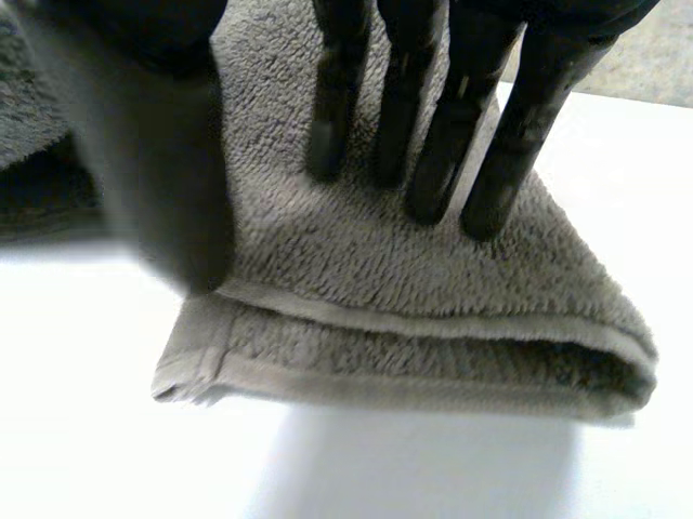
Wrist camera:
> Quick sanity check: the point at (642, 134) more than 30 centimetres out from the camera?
Yes
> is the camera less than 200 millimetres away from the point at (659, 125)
No
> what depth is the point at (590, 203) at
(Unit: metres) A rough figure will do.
About 0.34 metres
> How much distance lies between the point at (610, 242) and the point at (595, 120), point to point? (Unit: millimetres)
About 229 millimetres
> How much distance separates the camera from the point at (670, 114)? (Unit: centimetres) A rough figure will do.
About 48 centimetres
